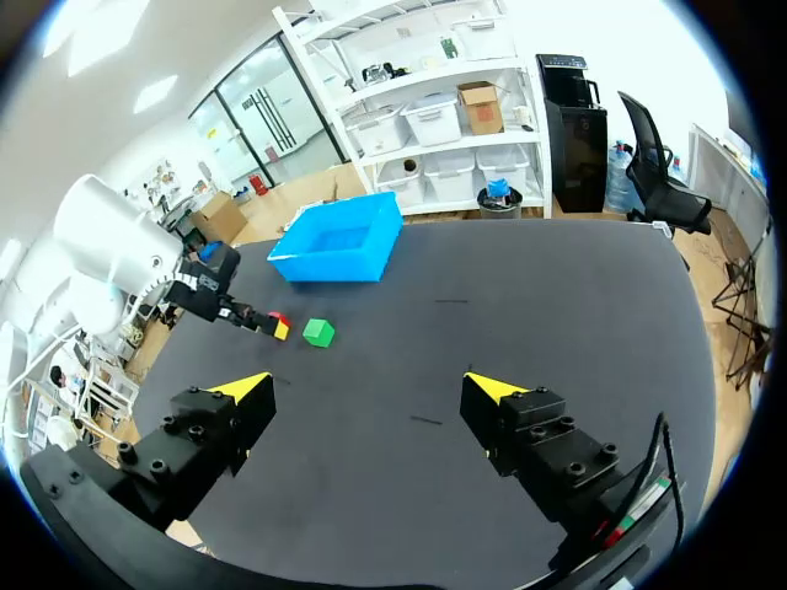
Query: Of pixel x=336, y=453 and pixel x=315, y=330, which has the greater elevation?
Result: pixel x=315, y=330
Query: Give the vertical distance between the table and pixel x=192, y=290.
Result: 175 mm
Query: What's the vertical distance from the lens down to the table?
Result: 277 mm
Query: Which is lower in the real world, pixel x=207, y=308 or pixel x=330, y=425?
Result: pixel x=330, y=425
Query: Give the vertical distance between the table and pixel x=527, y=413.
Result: 194 mm
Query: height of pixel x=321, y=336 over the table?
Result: 21 mm
